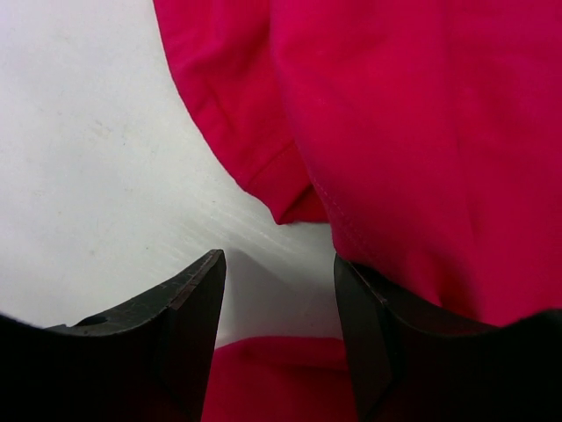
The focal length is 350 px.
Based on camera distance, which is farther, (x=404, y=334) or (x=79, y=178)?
(x=79, y=178)

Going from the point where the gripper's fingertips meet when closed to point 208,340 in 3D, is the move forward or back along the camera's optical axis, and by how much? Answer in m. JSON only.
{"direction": "back", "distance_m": 0.032}

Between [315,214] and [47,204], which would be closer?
[315,214]

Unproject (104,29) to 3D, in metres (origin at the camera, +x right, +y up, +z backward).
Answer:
(-0.085, 0.088, -0.166)

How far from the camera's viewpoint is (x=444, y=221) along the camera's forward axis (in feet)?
0.376

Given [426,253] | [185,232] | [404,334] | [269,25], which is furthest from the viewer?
[185,232]

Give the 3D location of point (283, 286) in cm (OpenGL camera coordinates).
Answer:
(0.2, -3.5, -15.7)

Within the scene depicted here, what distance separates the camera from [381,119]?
11.9cm

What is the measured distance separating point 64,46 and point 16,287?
0.130 m

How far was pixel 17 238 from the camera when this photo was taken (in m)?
0.184

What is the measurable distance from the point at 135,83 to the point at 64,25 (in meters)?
0.049

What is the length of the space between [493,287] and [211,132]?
0.132m

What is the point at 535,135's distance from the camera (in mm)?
131

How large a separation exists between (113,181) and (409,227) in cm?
13.9

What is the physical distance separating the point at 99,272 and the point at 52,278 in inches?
1.16

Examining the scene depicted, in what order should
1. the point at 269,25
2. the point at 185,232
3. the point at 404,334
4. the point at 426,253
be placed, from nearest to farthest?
the point at 404,334 < the point at 426,253 < the point at 269,25 < the point at 185,232

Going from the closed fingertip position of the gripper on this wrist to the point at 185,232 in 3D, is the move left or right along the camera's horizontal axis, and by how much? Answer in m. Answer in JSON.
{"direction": "left", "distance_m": 0.044}

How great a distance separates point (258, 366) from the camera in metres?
0.159

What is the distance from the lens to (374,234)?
114mm

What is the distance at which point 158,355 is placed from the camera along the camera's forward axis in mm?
72

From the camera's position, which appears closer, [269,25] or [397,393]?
[397,393]

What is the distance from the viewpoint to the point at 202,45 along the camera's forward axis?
0.495 feet

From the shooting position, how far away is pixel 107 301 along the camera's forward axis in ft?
0.575

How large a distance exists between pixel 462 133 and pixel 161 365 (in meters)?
0.132

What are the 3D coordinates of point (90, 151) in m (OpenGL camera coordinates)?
(-0.094, 0.029, -0.172)

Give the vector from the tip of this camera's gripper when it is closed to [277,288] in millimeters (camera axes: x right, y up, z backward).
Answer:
(0, -15, -9)

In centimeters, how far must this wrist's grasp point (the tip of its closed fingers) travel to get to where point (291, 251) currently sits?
0.9
